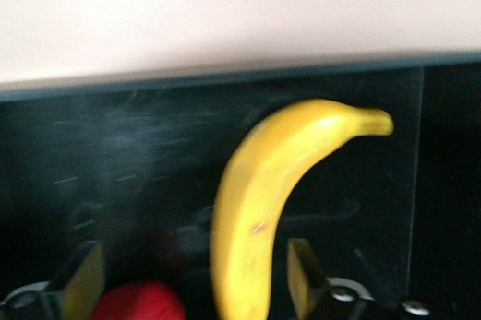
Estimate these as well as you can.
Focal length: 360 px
the red round fruit seen at 137,311 above/below tool axis (wrist cam)	68 mm down.
move to the box seen at 106,168 in tool frame	66 mm left / 20 mm up / 79 mm forward.
the banana seen at 263,206 alignment move from the gripper's centerline	37 mm right / 3 mm up.
the red round fruit seen at 137,311 ahead of fingertips along the tool axis	58 mm.
